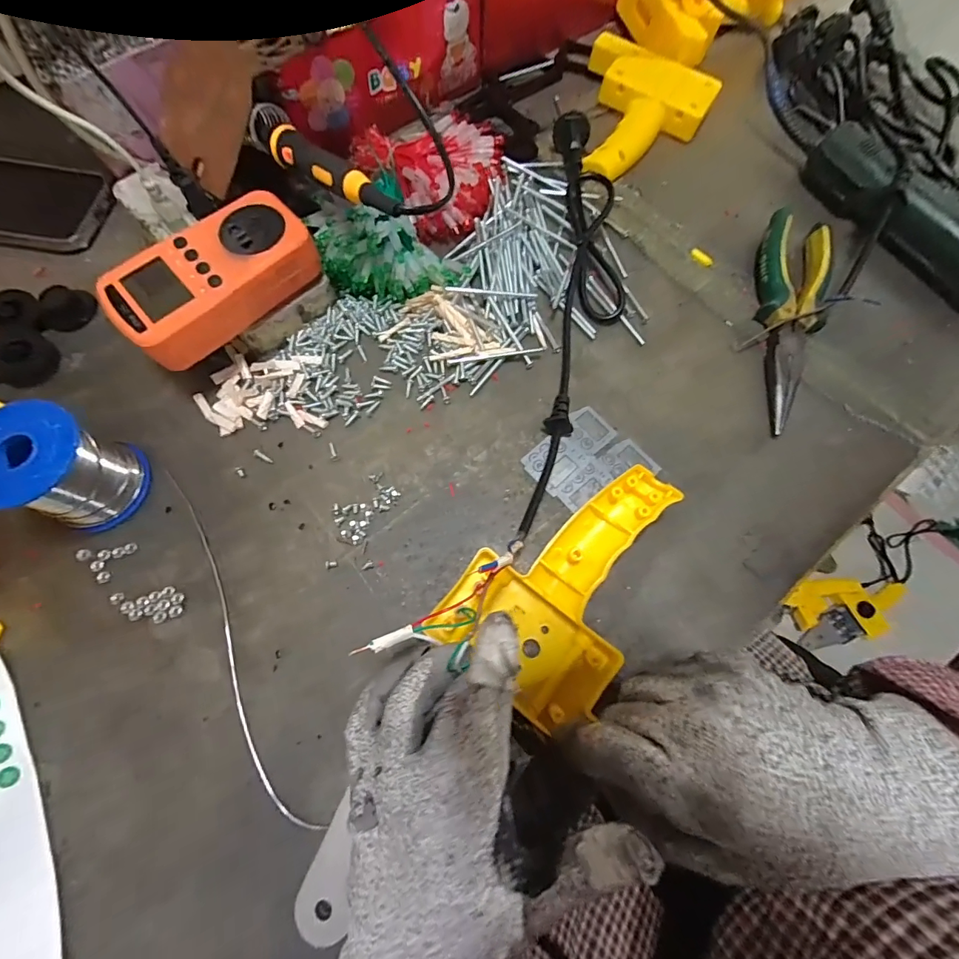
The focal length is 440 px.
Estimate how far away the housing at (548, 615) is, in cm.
26.3
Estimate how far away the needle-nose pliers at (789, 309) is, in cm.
33.6
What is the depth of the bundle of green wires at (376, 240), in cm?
33.1
